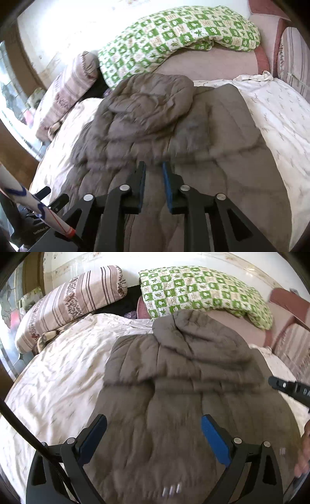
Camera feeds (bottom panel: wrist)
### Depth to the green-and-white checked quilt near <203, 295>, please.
34.0 cm

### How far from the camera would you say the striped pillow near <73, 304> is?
36.9 cm

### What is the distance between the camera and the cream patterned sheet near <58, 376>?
26.8 cm

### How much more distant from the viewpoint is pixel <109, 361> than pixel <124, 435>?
8.6 cm

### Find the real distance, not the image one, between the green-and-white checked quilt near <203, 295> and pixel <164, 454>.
50.8 cm

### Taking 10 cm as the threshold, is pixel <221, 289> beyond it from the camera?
Yes

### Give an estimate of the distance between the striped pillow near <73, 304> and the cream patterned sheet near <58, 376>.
36.5 cm

